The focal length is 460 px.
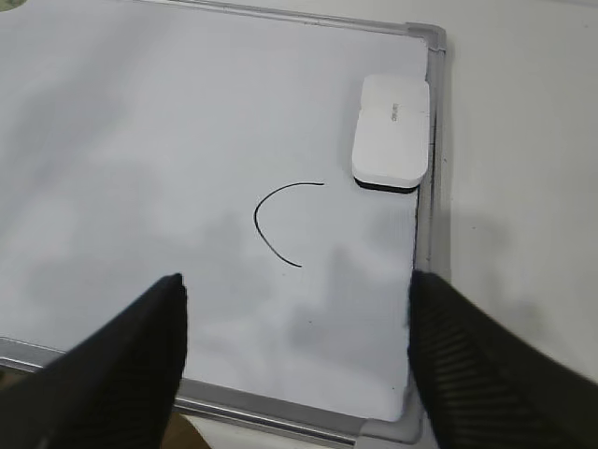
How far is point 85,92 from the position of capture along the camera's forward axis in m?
0.468

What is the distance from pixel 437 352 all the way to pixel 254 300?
0.770 feet

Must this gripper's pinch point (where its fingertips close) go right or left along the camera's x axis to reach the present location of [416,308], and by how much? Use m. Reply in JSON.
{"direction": "right", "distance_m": 0.029}

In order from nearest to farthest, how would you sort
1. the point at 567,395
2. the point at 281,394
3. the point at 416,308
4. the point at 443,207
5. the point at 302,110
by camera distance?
the point at 567,395, the point at 416,308, the point at 281,394, the point at 443,207, the point at 302,110

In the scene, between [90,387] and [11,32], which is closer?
[90,387]

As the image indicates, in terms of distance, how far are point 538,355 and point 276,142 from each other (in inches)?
14.06

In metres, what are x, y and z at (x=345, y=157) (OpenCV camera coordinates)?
(0.039, -0.045, 0.410)

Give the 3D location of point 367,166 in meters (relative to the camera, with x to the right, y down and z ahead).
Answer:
(0.054, -0.033, 0.375)

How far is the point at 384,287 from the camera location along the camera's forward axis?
33.0cm

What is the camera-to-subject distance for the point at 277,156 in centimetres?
41.0

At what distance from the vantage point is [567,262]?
351 mm

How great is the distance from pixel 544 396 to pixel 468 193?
345mm

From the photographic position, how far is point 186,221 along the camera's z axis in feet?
1.205

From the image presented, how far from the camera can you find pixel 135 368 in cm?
8.6

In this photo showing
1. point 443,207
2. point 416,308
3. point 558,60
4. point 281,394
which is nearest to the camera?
point 416,308

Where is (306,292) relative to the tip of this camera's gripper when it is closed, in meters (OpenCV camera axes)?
(0.005, 0.035, 0.206)

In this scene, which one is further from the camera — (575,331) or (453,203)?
(453,203)

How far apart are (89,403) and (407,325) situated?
0.891 feet

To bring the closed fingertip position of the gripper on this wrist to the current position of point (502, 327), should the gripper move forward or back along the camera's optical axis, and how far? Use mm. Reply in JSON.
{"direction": "back", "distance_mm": 31}

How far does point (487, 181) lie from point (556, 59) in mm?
215

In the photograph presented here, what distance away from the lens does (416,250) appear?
1.144ft

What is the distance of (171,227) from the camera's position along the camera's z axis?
14.29 inches

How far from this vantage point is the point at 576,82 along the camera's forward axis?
0.486 m

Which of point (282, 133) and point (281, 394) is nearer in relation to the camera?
point (281, 394)

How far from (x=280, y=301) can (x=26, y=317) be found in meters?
0.176

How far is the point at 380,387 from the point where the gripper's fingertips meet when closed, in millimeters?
194

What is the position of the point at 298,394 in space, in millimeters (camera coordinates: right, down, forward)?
(-2, 115, 283)
